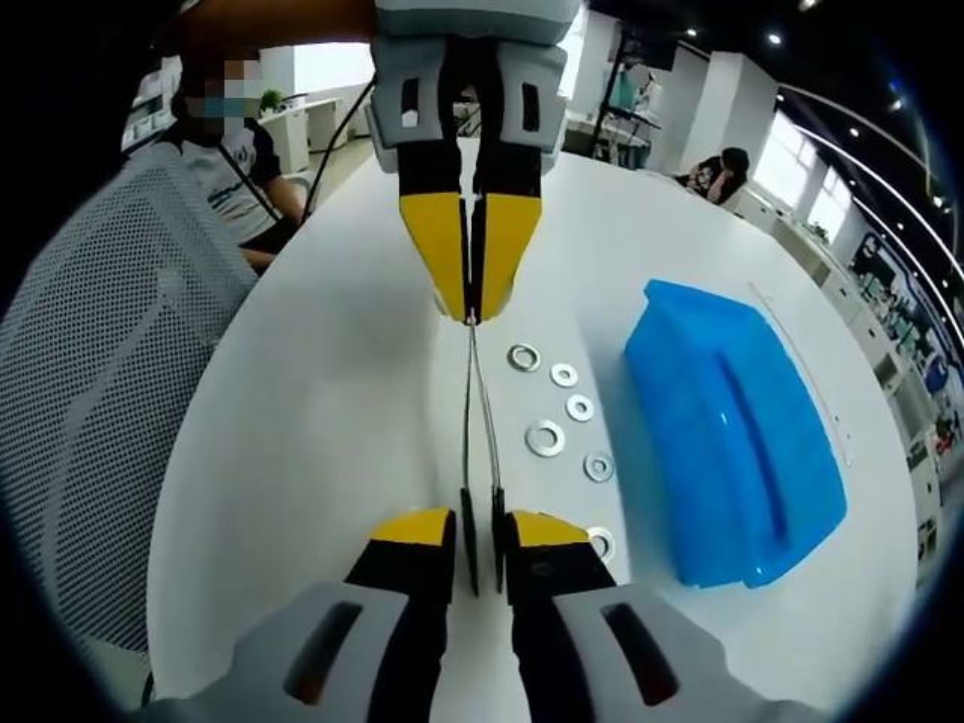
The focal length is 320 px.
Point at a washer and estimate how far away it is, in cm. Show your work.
Pixel: (539, 428)
Edge pixels: (526, 439), (564, 439)
Apparent size = 564 − 526 = 38 px
Physical size ≈ 1.9 cm
Depth = focal length × physical size / apparent size = 320 × 1.9 / 38 = 16.0 cm
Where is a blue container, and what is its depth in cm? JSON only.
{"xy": [747, 466], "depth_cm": 14.7}
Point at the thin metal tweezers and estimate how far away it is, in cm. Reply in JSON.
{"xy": [493, 466], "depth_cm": 13.7}
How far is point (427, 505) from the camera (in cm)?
12.4
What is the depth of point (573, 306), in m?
0.220
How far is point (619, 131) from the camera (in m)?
1.605
